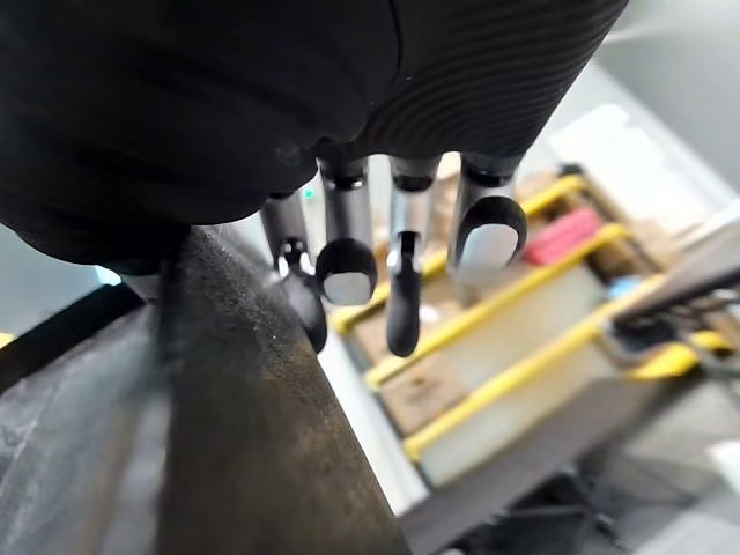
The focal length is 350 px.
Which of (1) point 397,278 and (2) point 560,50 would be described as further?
(1) point 397,278

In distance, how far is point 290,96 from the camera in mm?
53

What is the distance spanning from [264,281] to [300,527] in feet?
0.207

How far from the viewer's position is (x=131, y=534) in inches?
2.55

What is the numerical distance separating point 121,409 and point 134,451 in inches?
1.84

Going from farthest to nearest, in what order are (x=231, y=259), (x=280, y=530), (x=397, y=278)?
(x=397, y=278) > (x=231, y=259) > (x=280, y=530)

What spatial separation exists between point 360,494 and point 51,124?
94mm

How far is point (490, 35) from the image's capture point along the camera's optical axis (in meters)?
0.061

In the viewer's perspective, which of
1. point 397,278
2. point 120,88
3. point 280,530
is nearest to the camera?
point 120,88

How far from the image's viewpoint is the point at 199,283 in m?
0.071

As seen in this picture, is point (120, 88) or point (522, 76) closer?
point (120, 88)

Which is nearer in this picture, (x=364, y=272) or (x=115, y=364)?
(x=115, y=364)

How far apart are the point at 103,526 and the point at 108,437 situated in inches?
0.73

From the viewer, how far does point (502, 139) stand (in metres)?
0.089

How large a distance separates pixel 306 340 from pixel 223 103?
0.066 meters

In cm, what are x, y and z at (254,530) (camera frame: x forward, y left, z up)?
(5.4, 1.7, -3.7)

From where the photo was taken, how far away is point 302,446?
8.2 cm

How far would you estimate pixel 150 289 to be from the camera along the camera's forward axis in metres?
0.082

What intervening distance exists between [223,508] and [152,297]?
0.050 metres

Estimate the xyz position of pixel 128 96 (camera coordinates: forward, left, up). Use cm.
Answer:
(4.6, 3.1, 2.6)

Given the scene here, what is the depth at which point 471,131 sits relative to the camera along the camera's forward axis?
0.084 m

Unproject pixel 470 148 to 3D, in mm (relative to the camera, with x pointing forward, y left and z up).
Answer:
(91, -28, 37)

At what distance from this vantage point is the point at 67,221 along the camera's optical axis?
63 millimetres
